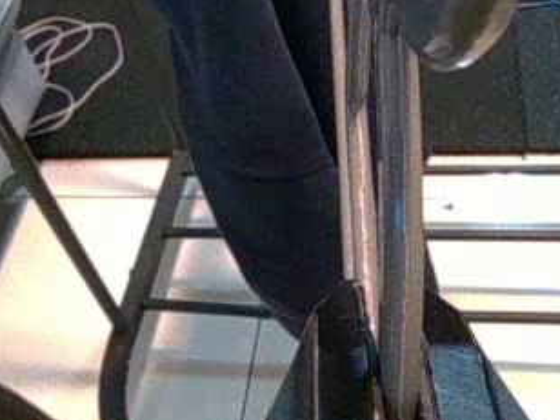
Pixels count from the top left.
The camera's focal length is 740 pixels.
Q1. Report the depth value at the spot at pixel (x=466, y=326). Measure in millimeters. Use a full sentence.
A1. The spot at pixel (x=466, y=326) is at a depth of 83 millimeters.

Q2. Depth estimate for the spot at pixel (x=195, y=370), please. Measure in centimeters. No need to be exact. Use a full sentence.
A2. From the lens, the spot at pixel (x=195, y=370) is about 99 centimeters away.

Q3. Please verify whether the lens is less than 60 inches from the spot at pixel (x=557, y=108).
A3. Yes.

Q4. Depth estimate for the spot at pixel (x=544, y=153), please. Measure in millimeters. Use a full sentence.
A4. The distance from the camera to the spot at pixel (x=544, y=153) is 1119 millimeters.

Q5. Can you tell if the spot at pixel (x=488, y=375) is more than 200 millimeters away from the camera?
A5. No.

